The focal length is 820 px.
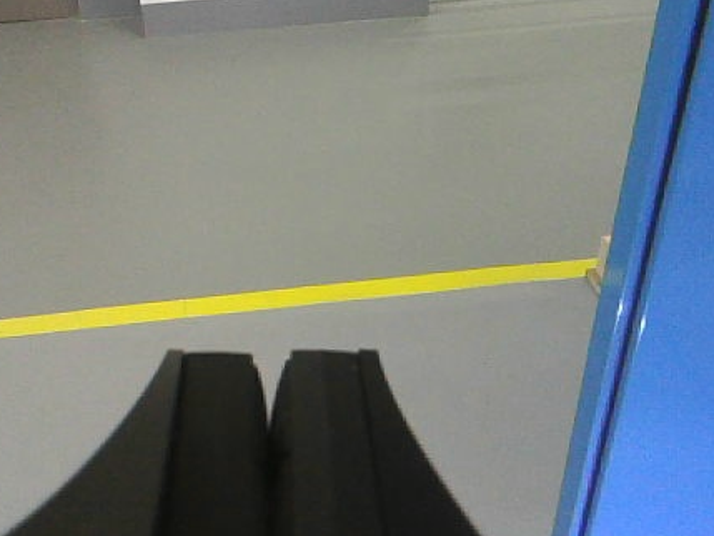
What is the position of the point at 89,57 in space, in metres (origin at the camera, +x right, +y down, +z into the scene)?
(-0.856, -0.672, 2.523)

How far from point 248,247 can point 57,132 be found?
786 mm

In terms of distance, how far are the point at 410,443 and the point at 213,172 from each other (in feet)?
6.20

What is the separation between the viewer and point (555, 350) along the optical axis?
1.45 meters

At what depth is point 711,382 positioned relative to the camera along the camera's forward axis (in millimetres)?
616

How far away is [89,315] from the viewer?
59.86 inches

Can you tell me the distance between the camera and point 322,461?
91 mm

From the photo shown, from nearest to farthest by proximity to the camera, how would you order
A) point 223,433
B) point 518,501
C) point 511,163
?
point 223,433
point 518,501
point 511,163

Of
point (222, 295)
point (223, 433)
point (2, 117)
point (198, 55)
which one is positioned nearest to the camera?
point (223, 433)

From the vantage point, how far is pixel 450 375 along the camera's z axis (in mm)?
1398

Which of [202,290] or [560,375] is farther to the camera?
[202,290]

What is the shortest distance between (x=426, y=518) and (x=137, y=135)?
212.6cm

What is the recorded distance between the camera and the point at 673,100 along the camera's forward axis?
484 mm

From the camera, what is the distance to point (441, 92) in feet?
7.48

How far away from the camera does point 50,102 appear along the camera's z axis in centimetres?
226.7

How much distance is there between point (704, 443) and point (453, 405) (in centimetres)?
70.8

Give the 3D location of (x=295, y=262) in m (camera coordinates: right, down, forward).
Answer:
(-0.124, -0.011, 1.653)

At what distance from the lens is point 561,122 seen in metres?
2.12

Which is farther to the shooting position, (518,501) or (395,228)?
(395,228)

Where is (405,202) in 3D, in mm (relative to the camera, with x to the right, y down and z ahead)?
(106, -146, 1829)

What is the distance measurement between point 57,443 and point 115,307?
330 mm

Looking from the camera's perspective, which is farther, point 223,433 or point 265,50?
point 265,50

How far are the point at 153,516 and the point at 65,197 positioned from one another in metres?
1.91
